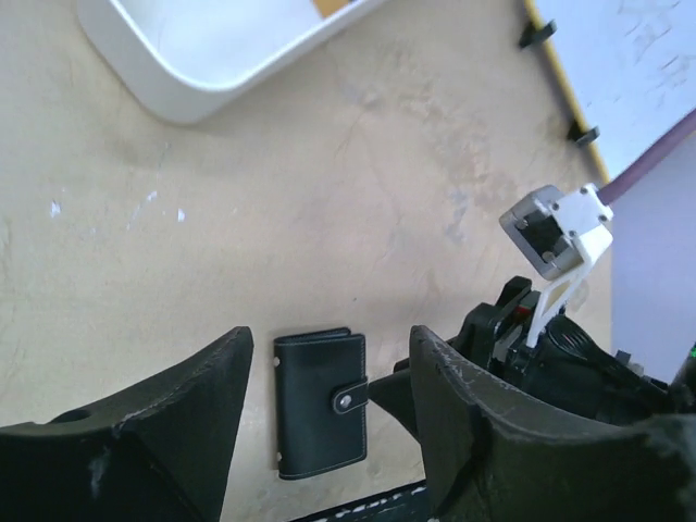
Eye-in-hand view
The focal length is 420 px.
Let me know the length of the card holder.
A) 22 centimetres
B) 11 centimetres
B) 11 centimetres
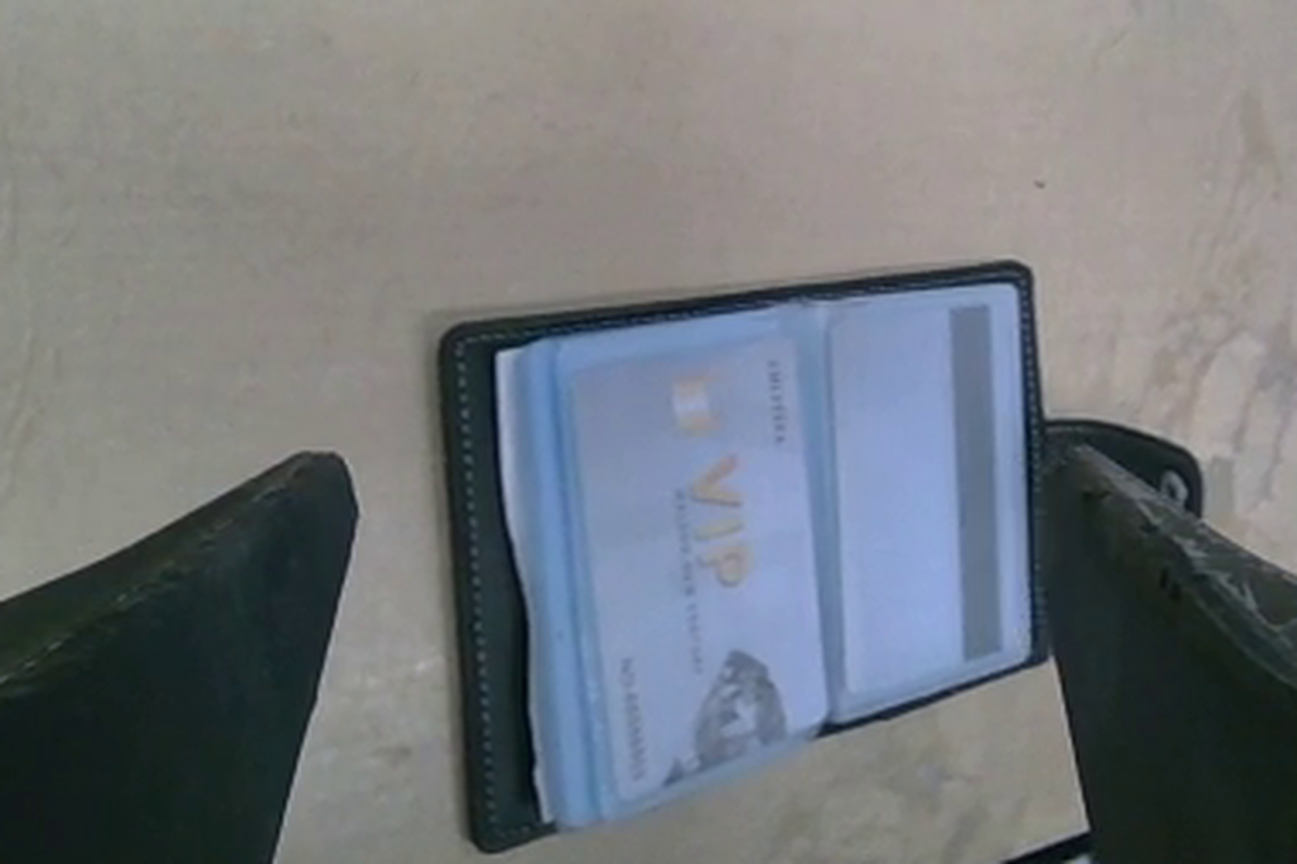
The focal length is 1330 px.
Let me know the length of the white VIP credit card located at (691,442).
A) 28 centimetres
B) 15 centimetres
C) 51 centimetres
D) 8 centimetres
D) 8 centimetres
